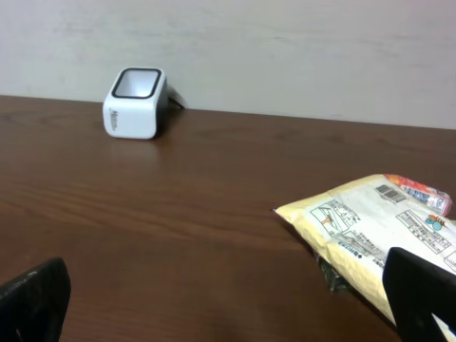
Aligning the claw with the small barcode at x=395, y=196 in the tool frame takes 16.8 cm right and 7.5 cm down.
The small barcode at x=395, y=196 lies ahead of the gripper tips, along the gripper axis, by 18.9 cm.
